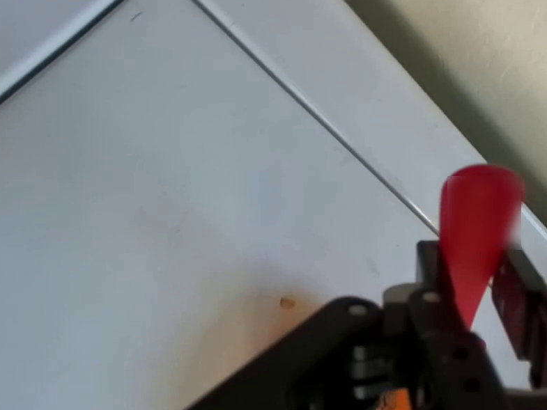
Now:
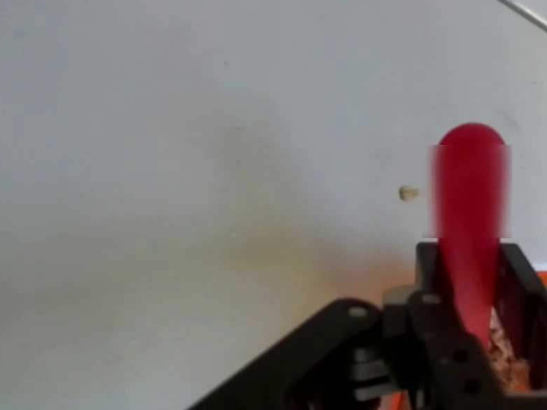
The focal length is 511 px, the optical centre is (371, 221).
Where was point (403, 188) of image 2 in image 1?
[283, 298]
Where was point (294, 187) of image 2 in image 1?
[206, 280]
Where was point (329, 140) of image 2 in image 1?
[240, 253]
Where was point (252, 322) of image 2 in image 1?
[146, 372]
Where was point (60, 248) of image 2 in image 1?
[24, 285]
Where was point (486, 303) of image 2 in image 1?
moved
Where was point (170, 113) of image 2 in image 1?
[134, 210]
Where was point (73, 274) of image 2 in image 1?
[26, 306]
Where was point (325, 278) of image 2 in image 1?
[210, 351]
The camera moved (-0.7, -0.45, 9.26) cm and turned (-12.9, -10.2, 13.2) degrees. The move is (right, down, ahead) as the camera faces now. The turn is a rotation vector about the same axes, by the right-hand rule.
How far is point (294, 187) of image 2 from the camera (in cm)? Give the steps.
Match in image 1: (206, 280)
Lens distortion: small
With the camera's turn undone = (206, 280) rotated by (12.9, 10.2, -13.2) degrees = (306, 190)
Parallax in x = 306 - 294 = 12 px
Pixels from centre = 306 - 371 = -65 px
Depth = (focal length * move right - pixels from centre * move ahead) / parallax = (511 * (-0.7) - (-65) * 9.26) / 12 = (-357.7 - (-601.9)) / 12 = 244.2 / 12 = 20.3 cm
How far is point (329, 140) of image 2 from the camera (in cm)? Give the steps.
Match in image 1: (240, 253)
Lens distortion: small
With the camera's turn undone = (240, 253) rotated by (12.9, 10.2, -13.2) degrees = (330, 157)
Parallax in y = 157 - 140 = 17 px
Pixels from centre = 157 - 221 = -64 px
Depth = (focal length * move down - pixels from centre * move ahead) / parallax = (511 * (-0.45) - (-64) * 9.26) / 17 = (-229.95 - (-592.64)) / 17 = 362.69 / 17 = 21.3 cm
